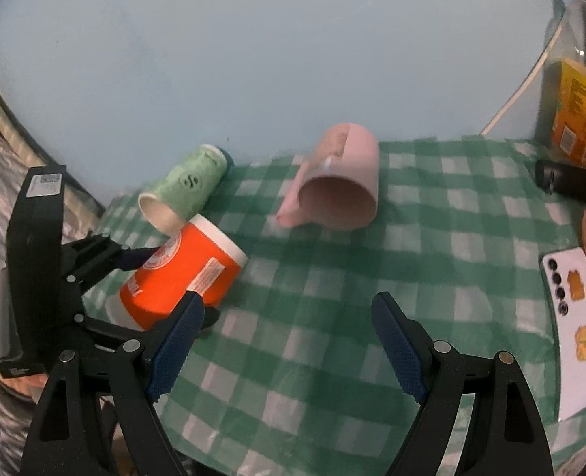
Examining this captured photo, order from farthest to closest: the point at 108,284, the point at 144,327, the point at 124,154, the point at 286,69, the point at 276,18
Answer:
the point at 124,154 → the point at 108,284 → the point at 286,69 → the point at 276,18 → the point at 144,327

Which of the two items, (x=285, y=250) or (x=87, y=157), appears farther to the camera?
(x=87, y=157)

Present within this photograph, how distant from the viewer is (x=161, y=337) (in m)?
0.074

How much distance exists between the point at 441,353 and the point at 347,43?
28.6 centimetres

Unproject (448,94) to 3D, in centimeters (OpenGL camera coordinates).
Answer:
(18.9, 17.2, -22.5)

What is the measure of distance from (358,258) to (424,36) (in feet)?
0.824

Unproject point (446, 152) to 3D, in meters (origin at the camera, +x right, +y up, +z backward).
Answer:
(0.194, 0.106, -0.260)

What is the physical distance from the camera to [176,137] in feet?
1.191

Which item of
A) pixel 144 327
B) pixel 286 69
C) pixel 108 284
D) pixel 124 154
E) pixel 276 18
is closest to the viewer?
pixel 144 327

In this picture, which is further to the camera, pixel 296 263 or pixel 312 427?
pixel 296 263

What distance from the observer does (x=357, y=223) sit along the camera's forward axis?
0.790ft

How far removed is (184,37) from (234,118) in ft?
0.461

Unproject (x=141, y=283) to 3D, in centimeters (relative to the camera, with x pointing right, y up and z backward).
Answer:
(-10.9, -3.4, -15.6)

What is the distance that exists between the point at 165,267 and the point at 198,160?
0.213 meters

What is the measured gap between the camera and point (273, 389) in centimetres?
18.1

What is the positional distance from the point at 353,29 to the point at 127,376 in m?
0.315

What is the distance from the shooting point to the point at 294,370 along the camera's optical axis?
0.186 m

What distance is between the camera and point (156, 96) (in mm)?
296

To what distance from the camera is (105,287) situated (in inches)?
13.17

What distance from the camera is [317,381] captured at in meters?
0.175

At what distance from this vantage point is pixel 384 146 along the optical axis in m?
0.302

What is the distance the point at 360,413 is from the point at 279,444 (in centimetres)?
7.0

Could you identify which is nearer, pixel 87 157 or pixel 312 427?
pixel 312 427
